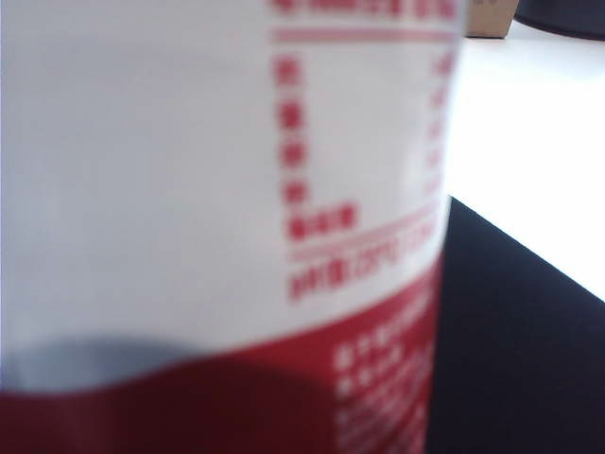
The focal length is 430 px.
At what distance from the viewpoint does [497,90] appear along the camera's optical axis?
0.916ft

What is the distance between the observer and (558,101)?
0.892 ft

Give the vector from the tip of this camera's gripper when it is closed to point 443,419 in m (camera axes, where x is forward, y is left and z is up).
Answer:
(0.022, -0.045, -0.014)

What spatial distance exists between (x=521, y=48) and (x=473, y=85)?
9.1cm

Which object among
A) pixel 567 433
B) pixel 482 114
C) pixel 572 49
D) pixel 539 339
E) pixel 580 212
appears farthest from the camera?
pixel 572 49

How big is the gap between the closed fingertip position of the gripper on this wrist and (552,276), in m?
0.117

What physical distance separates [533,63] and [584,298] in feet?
0.752

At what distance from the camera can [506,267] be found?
15.9 centimetres

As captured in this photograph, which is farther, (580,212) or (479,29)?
(479,29)

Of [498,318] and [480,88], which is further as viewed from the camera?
[480,88]

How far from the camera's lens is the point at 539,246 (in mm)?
174

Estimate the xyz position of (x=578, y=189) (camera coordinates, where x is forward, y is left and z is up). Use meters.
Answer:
(0.205, -0.127, 0.018)

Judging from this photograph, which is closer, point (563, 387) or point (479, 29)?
point (563, 387)

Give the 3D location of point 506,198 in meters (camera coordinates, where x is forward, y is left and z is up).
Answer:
(0.197, -0.089, 0.014)

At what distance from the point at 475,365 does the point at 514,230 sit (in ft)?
0.245

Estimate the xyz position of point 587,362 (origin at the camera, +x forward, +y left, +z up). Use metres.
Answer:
(0.132, -0.085, -0.041)

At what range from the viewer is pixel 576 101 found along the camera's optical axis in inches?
10.80

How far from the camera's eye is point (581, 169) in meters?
0.218

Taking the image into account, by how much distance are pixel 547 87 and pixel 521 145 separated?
8.5 cm

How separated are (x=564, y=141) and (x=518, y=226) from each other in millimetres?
90

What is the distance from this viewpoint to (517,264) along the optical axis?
161 millimetres

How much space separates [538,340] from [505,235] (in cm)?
4.9

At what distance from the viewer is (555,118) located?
0.839ft

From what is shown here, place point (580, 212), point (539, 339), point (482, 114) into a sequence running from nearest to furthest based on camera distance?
1. point (539, 339)
2. point (580, 212)
3. point (482, 114)

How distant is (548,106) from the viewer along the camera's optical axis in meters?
0.267
